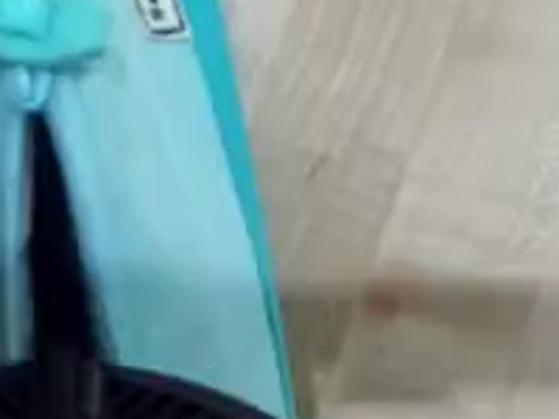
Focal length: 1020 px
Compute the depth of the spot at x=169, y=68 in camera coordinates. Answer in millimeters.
about 248 mm

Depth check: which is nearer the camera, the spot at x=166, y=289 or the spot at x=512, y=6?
the spot at x=166, y=289

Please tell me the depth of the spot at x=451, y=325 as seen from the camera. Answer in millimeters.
about 307 mm

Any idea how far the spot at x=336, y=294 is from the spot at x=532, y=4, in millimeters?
about 96 mm

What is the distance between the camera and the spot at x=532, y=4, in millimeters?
about 310 mm

